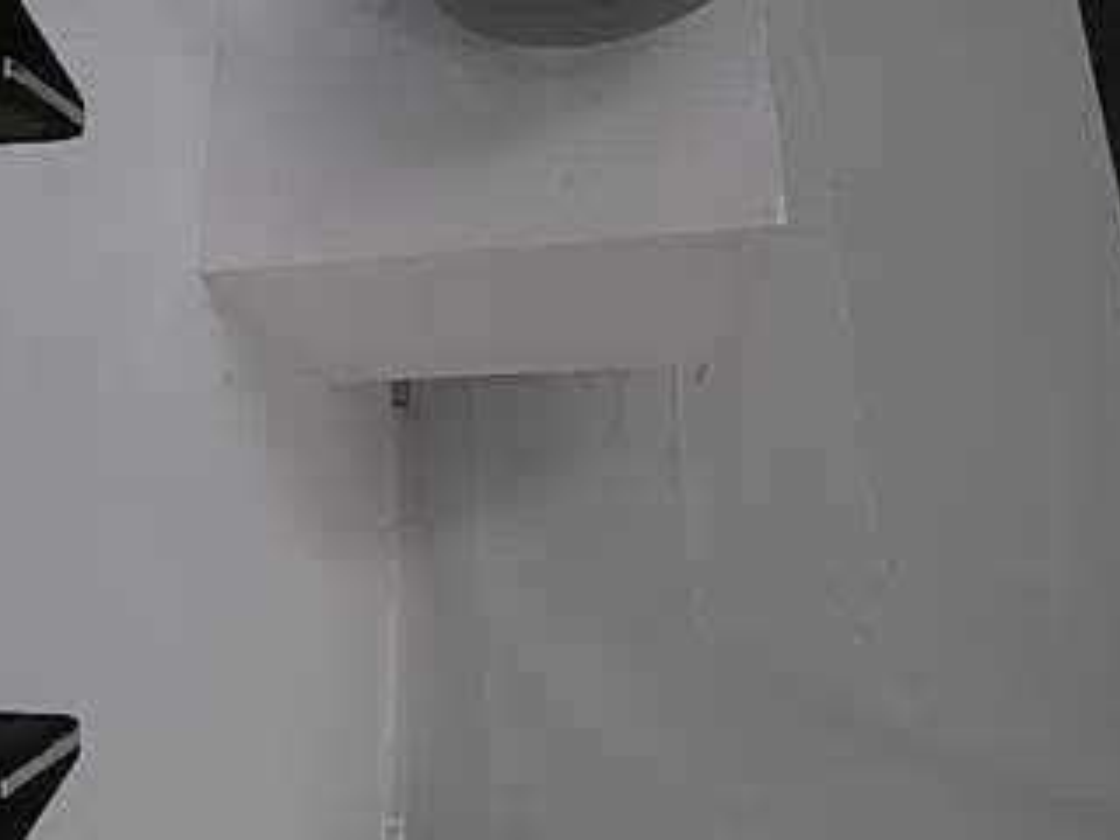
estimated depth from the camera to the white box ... 52 centimeters
